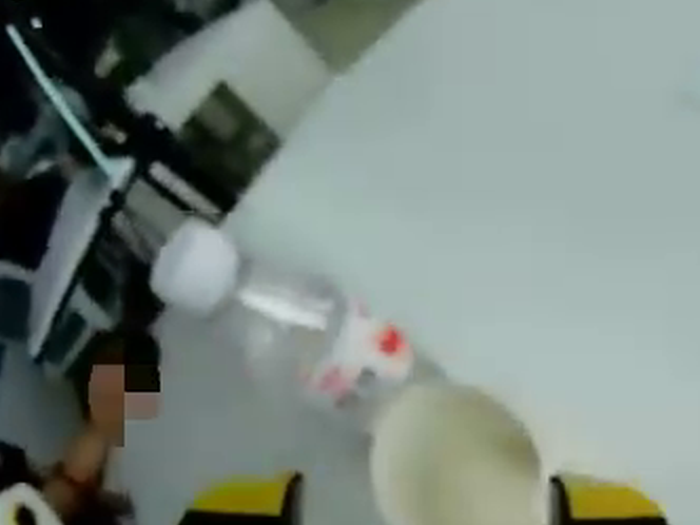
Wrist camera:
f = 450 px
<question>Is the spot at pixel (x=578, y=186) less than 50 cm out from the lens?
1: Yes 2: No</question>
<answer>1</answer>
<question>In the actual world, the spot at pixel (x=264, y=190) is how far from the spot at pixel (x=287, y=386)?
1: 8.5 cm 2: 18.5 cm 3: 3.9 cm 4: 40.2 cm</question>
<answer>4</answer>
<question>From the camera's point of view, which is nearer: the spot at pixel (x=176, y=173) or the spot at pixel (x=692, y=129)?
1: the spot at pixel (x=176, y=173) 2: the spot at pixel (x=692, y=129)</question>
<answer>2</answer>
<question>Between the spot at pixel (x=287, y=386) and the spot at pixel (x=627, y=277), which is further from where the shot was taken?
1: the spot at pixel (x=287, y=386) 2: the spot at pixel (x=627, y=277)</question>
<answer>2</answer>
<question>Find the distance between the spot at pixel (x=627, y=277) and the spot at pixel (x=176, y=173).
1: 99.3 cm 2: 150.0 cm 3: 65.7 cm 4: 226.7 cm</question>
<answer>3</answer>
